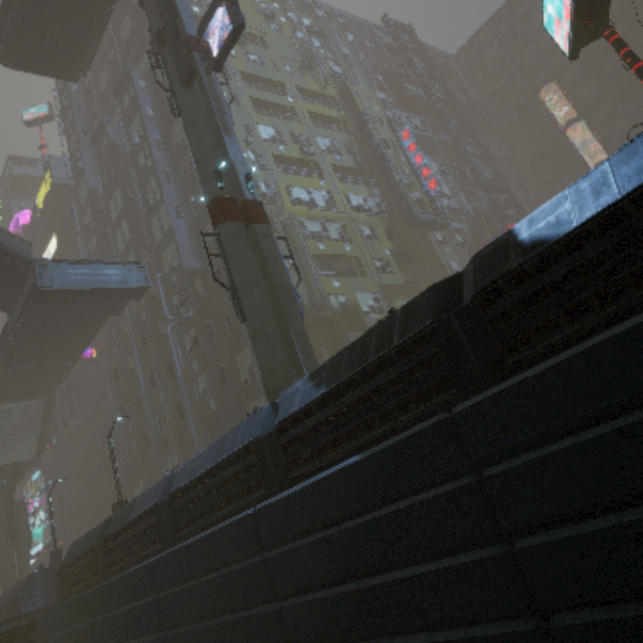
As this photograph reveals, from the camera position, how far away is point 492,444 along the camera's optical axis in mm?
8465

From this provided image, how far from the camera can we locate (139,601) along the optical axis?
17962mm

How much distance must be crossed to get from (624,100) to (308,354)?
58.5 meters

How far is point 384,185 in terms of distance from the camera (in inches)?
1894

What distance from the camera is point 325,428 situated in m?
11.8

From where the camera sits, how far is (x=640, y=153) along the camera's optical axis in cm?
750

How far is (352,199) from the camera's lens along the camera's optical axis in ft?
148

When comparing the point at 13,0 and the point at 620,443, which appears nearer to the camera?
the point at 620,443

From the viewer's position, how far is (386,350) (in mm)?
10556

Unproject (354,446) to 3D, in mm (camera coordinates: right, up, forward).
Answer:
(591, -2358, 11539)

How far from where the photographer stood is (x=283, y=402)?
13465 millimetres

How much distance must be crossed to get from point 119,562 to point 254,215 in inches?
506

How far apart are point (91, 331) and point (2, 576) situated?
75.9 feet

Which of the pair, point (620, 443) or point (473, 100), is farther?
point (473, 100)

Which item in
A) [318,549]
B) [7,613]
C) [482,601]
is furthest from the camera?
[7,613]

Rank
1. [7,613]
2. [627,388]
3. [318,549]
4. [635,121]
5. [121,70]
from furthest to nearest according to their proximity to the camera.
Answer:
[635,121] > [121,70] > [7,613] > [318,549] > [627,388]

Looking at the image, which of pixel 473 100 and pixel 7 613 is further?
pixel 473 100

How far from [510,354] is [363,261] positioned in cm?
3352

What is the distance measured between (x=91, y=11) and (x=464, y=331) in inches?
1266

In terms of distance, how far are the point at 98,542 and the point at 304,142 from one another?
33.1 meters

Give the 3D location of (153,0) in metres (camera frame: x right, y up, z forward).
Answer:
(-7.37, 14.06, 22.90)

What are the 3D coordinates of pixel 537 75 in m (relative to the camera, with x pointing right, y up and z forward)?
(25.45, 29.44, 66.24)

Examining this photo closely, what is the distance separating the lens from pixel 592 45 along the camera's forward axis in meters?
62.1
